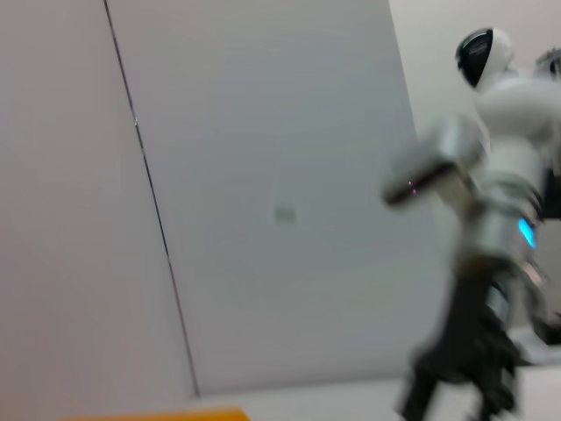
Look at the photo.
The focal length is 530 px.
Q1. Please tell me the depth of the surface at 274,115 as seen from the camera.
A1. 762 mm

Q2. What distance separates the surface at 301,284 from the camera?
A2. 785 mm

Q3. Which is the more faraway one, the surface at 231,127 or the surface at 28,98?
A3. the surface at 231,127

Q4. how far between the surface at 210,117 and the surface at 274,115
A4. 97 mm

Q5. Give an estimate of the distance between the surface at 333,36 and the surface at 28,98.
A5. 394 mm

Q6. So how far away from us is the surface at 372,300 in this picture?
A6. 763 mm

